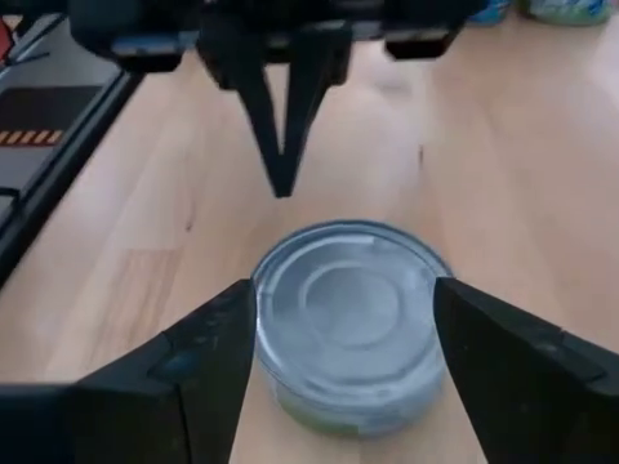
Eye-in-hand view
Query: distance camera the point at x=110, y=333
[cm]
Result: 20.3 cm
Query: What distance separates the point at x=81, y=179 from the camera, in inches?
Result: 11.4 in
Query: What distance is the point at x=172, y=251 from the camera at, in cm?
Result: 23.9 cm
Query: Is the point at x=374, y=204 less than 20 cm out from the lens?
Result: no
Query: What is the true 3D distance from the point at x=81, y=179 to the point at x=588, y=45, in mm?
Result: 441 mm
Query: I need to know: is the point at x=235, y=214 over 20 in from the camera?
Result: no
